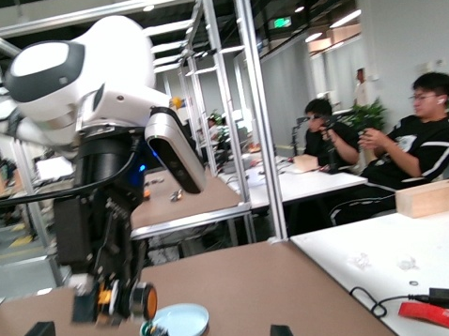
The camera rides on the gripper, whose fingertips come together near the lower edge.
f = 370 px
Test item: indicate whether the held switch at <133, 302> is located left or right of the gripper. Use a full sentence. The side of the gripper that the held switch at <133, 302> is on is the left.
In gripper-forward terms, how far away is the held switch at <133, 302> from the tips in millimetres? Use a full sentence. Projected onto the approach axis, the distance from the fingertips to the held switch at <133, 302> comes to 213 mm.
